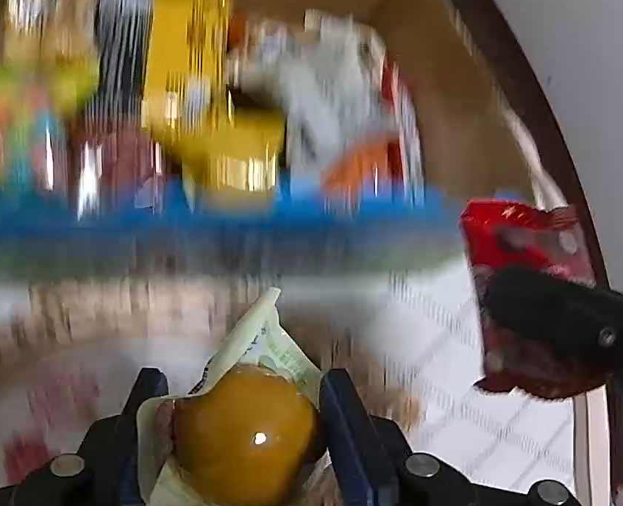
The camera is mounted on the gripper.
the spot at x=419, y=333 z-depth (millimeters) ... 323
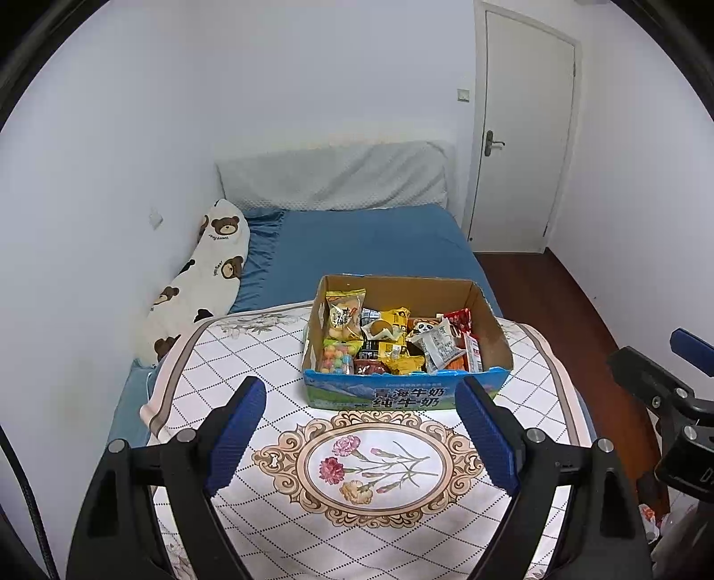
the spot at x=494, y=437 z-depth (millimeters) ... 68
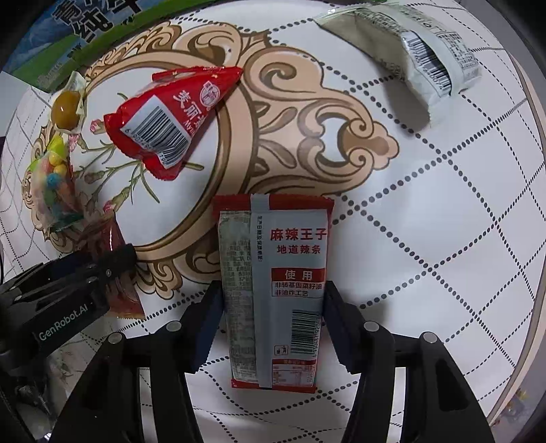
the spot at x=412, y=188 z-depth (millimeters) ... 94
